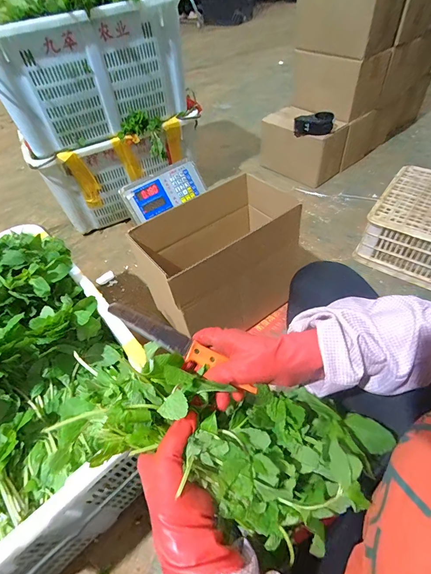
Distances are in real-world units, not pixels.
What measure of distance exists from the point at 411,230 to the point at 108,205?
41.22 inches

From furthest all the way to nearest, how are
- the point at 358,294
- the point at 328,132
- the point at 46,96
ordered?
the point at 328,132, the point at 46,96, the point at 358,294

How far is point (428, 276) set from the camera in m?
0.958

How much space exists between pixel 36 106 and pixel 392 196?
114.2cm

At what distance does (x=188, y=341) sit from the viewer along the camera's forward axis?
1.236 feet

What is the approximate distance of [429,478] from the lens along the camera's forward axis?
8.63 inches

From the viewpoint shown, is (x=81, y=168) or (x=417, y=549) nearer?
(x=417, y=549)

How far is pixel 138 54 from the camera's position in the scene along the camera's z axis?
3.016ft

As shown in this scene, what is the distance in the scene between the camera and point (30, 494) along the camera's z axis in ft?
1.451

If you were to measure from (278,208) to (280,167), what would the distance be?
721 mm

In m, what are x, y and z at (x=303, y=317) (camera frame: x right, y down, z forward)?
(0.114, 0.040, 0.399)

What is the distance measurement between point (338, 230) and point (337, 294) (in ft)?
2.488

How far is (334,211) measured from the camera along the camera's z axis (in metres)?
1.226

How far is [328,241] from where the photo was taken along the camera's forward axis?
44.87 inches

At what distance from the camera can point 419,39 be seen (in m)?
1.125

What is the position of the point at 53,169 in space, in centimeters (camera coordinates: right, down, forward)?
(-54.3, -39.6, 101.2)

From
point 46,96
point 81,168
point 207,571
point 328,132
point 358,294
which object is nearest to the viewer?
point 207,571

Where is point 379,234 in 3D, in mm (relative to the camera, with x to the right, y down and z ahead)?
(509, -165, 957)

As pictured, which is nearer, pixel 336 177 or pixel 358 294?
pixel 358 294

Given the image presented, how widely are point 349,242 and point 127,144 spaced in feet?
2.874

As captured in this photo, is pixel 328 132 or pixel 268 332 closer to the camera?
pixel 268 332

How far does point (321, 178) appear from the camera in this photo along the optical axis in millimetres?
1335

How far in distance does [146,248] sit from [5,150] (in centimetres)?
164.4
